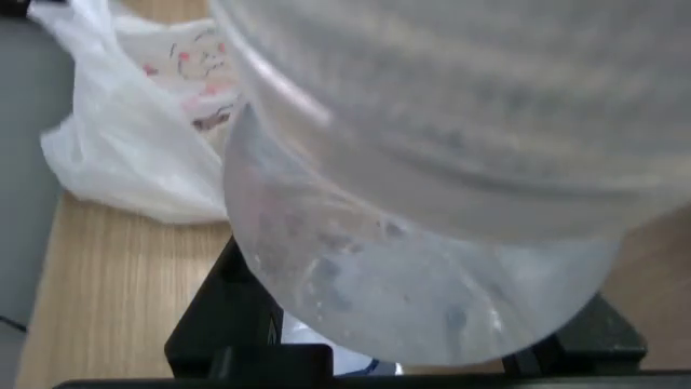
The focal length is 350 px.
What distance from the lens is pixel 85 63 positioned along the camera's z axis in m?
0.24

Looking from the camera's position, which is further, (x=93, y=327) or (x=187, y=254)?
(x=187, y=254)

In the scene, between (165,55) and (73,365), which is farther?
(165,55)

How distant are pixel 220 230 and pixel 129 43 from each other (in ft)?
0.64

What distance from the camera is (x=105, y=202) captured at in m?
0.30

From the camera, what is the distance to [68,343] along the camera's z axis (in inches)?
9.33

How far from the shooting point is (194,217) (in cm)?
31.2

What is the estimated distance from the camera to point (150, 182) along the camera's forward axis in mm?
272

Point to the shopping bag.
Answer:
[141, 130]

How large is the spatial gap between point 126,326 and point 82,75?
0.18 meters

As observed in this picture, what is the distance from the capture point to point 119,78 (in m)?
0.25

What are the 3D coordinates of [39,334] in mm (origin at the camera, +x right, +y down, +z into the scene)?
(-206, 95, 234)

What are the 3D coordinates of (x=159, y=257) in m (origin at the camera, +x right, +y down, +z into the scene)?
(-0.158, 0.055, 0.296)

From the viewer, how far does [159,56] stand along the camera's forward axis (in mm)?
345

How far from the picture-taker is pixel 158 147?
27.1cm

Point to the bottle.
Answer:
[431,173]

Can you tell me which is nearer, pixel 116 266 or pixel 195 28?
pixel 116 266

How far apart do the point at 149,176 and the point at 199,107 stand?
129 millimetres

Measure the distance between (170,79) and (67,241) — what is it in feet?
0.60
